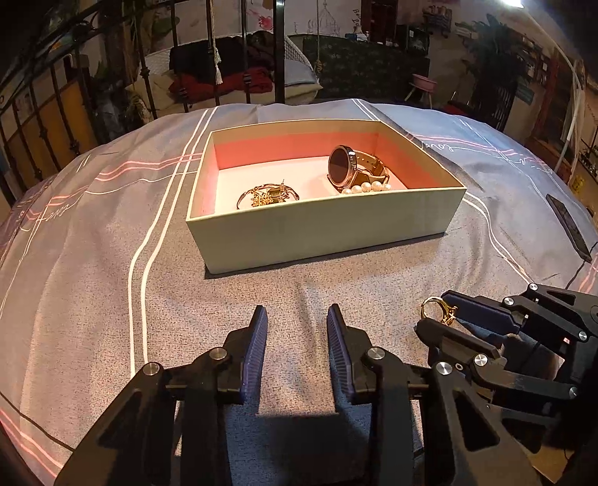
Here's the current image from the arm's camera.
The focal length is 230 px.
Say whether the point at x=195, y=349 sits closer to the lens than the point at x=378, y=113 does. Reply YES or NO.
YES
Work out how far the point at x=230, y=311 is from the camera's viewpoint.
0.128 m
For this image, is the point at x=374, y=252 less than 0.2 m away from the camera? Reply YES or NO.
YES
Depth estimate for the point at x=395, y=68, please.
1.893 m
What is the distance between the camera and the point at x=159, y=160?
0.253 m
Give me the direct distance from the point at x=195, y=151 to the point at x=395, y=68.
2.912 m
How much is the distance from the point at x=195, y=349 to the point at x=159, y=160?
0.264 m
